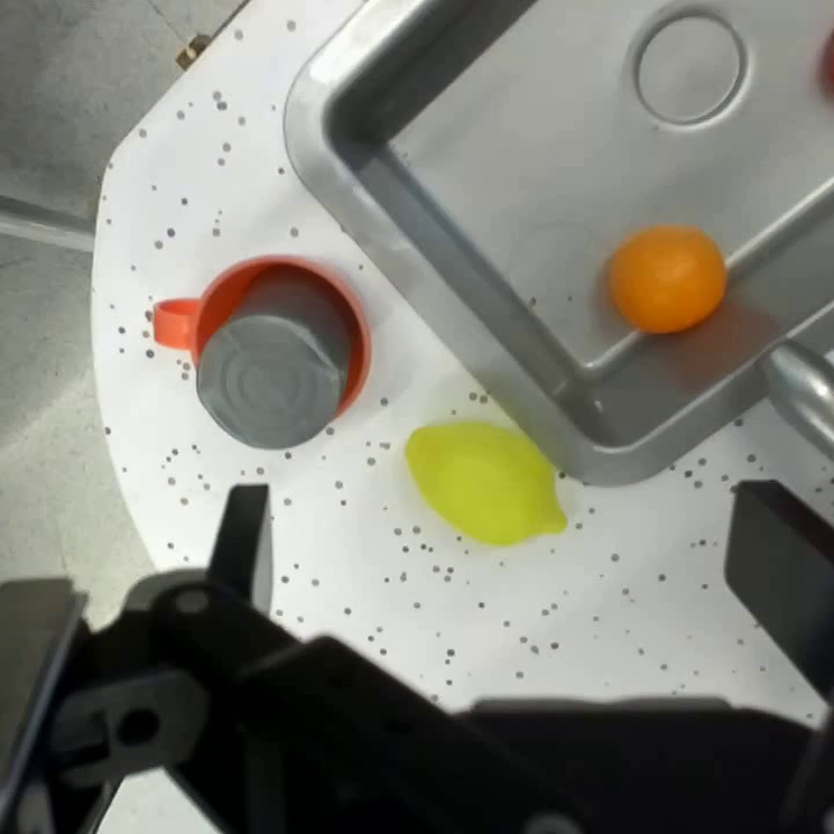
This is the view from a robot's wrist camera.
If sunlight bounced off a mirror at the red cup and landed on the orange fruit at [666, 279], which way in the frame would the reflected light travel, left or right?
right
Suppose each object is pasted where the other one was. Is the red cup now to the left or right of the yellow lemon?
right
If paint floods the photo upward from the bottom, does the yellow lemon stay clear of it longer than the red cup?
no
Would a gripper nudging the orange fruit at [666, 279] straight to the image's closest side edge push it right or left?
right
